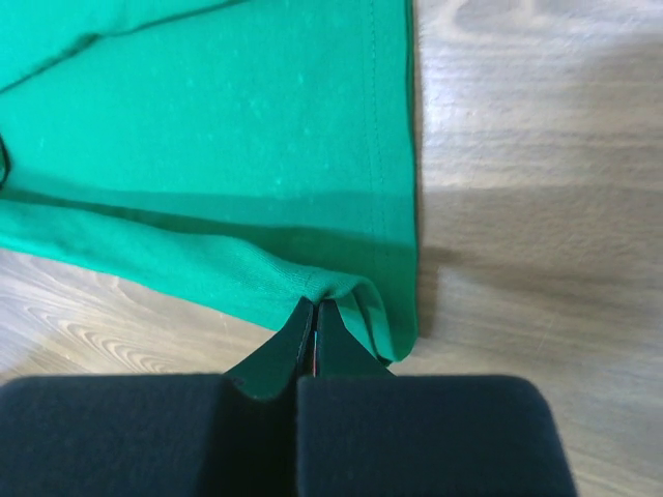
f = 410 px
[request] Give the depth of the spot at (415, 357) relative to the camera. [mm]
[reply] It's roughly 190 mm from the lens.
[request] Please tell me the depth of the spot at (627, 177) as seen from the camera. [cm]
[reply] Maybe 13 cm.
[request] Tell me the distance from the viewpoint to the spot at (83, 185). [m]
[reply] The spot at (83, 185) sits about 0.31 m away.
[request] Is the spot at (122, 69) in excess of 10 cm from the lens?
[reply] yes
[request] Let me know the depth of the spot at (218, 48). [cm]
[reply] Maybe 20 cm.
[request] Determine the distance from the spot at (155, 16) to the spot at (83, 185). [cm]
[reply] That's roughly 16 cm.
